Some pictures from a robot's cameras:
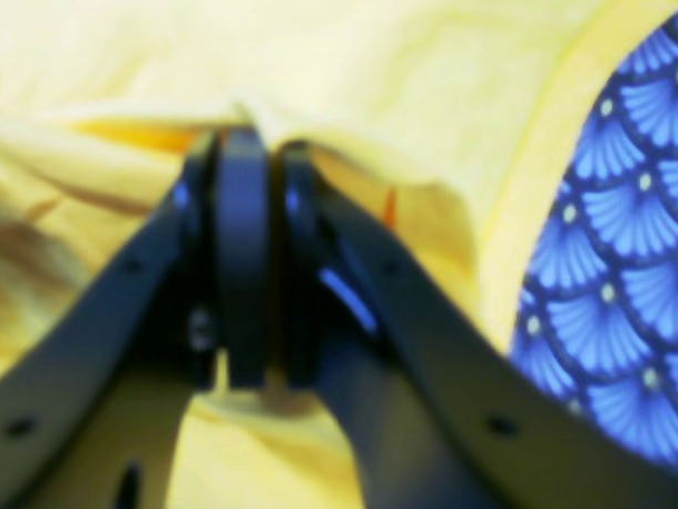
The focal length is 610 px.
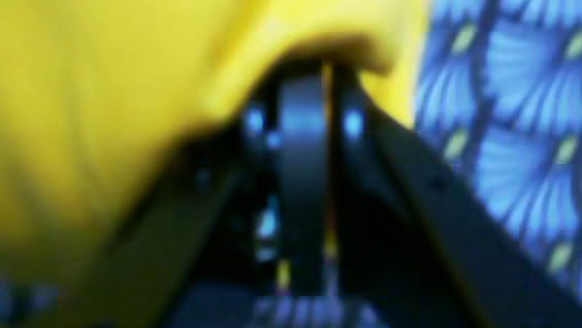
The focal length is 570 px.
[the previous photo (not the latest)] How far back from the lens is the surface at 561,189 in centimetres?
21.6 centimetres
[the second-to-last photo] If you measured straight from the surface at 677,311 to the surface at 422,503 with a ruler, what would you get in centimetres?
17.7 centimetres
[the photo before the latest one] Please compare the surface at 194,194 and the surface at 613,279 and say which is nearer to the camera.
The surface at 194,194
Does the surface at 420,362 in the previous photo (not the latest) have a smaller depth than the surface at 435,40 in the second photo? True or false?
True
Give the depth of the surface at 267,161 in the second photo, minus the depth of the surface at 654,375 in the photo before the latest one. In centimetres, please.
-12.0 centimetres
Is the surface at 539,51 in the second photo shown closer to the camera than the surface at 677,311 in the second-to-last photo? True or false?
True
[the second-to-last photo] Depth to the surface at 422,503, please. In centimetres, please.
6.9 centimetres
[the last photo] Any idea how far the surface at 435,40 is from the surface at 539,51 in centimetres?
2.5 centimetres
